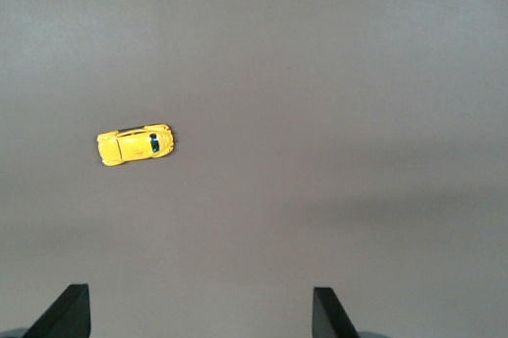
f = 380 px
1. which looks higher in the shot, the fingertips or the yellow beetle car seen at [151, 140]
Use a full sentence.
The yellow beetle car seen at [151, 140] is higher in the shot.
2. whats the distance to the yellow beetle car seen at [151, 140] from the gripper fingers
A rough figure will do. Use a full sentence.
The gap from the gripper tips to the yellow beetle car seen at [151, 140] is around 37 centimetres.
